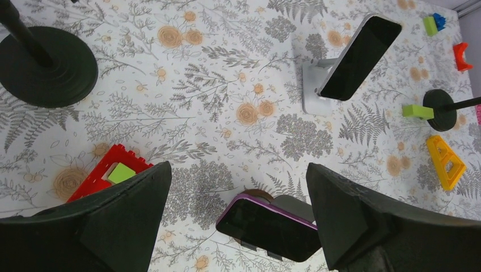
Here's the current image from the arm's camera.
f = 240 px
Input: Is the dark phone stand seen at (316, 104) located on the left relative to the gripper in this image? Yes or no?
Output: No.
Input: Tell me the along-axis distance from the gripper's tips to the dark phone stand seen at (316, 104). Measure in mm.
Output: 280 millimeters.
